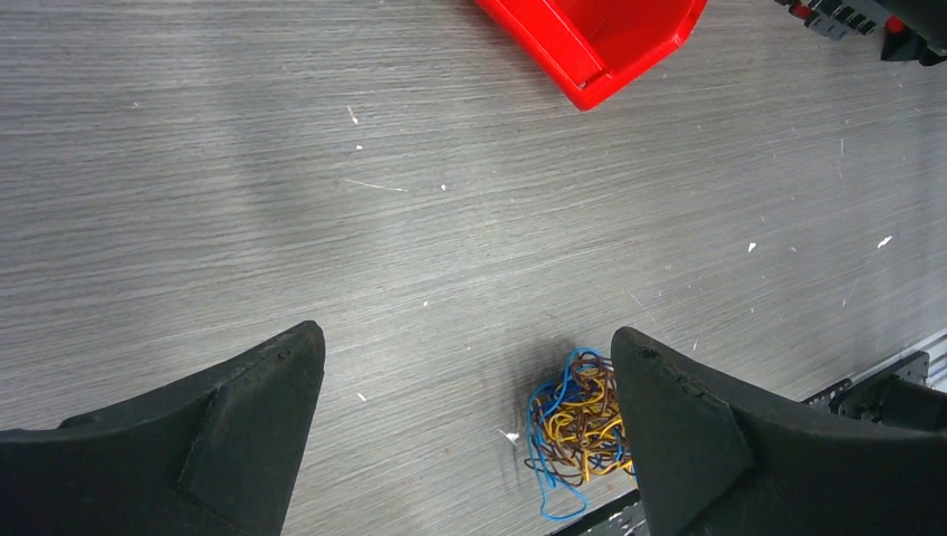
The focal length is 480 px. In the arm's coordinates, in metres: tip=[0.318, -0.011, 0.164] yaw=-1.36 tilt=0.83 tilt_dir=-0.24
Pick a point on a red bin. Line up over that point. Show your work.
Red bin: pixel (586, 50)
Where the gripper would land: (358, 267)
Error right in the image ≈ 0.124 m
Error up in the image ≈ 0.124 m
Image right, in the arm's axes = (cos(yaw), sin(yaw)) = (cos(-1.36), sin(-1.36)) = (0.209, -0.978)
Image up, in the arm's axes = (-sin(yaw), cos(yaw)) = (0.978, 0.209)
Move = error right × image right + error up × image up = 0.124 × (0.209, -0.978) + 0.124 × (0.978, 0.209) = (0.147, -0.095) m
New position = tip + move = (0.318, -0.011) + (0.147, -0.095) = (0.465, -0.106) m
Distance to move = √(0.147² + (-0.095)²) = 0.175 m
Lined up already (within 0.02 m)? 0.175 ≥ 0.02, so no
